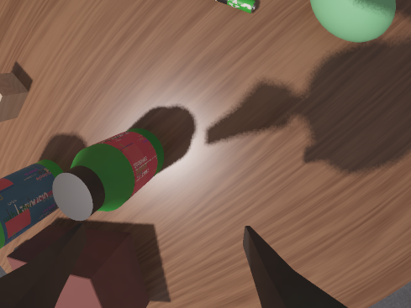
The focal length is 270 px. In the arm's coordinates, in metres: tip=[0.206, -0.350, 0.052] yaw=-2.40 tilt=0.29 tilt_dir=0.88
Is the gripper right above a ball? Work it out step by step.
Ball: at (353, 2)
Spot straight below the gripper: (203, 172)
Offset right in the picture ≈ 0.090 m
Offset up in the picture ≈ 0.124 m
Picture right, in the arm's axes = (cos(yaw), sin(yaw)) = (cos(-2.40), sin(-2.40)) = (-0.737, -0.675)
Picture up, in the arm's axes = (-sin(yaw), cos(yaw)) = (0.675, -0.737)
Move = offset right × picture right + offset up × picture up = 0.090 × (-0.737, -0.675) + 0.124 × (0.675, -0.737) = (0.017, -0.152) m
New position = tip + move = (0.206, -0.350) + (0.017, -0.152) = (0.223, -0.502) m
Distance to move = √(0.017² + (-0.152)²) = 0.153 m
Lined up (within 0.02 m)? 0.153 ≥ 0.02, so no
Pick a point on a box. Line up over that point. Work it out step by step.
Box: at (94, 274)
Spot straight below the gripper: (203, 172)
Offset right in the picture ≈ -0.070 m
Offset up in the picture ≈ -0.071 m
Picture right, in the arm's axes = (cos(yaw), sin(yaw)) = (cos(-2.40), sin(-2.40)) = (-0.737, -0.675)
Picture up, in the arm's axes = (-sin(yaw), cos(yaw)) = (0.675, -0.737)
Move = offset right × picture right + offset up × picture up = -0.070 × (-0.737, -0.675) + (-0.071) × (0.675, -0.737) = (0.004, 0.100) m
New position = tip + move = (0.206, -0.350) + (0.004, 0.100) = (0.210, -0.250) m
Distance to move = √(0.004² + 0.100²) = 0.100 m
Lined up before the move (within 0.02 m)? 0.100 ≥ 0.02, so no
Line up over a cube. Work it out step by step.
Cube: at (2, 96)
Spot straight below the gripper: (203, 172)
Offset right in the picture ≈ -0.188 m
Offset up in the picture ≈ 0.068 m
Picture right, in the arm's axes = (cos(yaw), sin(yaw)) = (cos(-2.40), sin(-2.40)) = (-0.737, -0.675)
Picture up, in the arm's axes = (-sin(yaw), cos(yaw)) = (0.675, -0.737)
Move = offset right × picture right + offset up × picture up = -0.188 × (-0.737, -0.675) + 0.068 × (0.675, -0.737) = (0.184, 0.077) m
New position = tip + move = (0.206, -0.350) + (0.184, 0.077) = (0.390, -0.273) m
Distance to move = √(0.184² + 0.077²) = 0.199 m
Lined up before the move (within 0.02 m)? 0.199 ≥ 0.02, so no
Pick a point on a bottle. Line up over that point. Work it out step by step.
Bottle: at (108, 174)
Spot straight below the gripper: (203, 172)
Offset right in the picture ≈ -0.042 m
Offset up in the picture ≈ 0.019 m
Picture right, in the arm's axes = (cos(yaw), sin(yaw)) = (cos(-2.40), sin(-2.40)) = (-0.737, -0.675)
Picture up, in the arm's axes = (-sin(yaw), cos(yaw)) = (0.675, -0.737)
Move = offset right × picture right + offset up × picture up = -0.042 × (-0.737, -0.675) + 0.019 × (0.675, -0.737) = (0.044, 0.014) m
New position = tip + move = (0.206, -0.350) + (0.044, 0.014) = (0.250, -0.336) m
Distance to move = √(0.044² + 0.014²) = 0.046 m
Lined up before the move (within 0.02 m)? 0.046 ≥ 0.02, so no
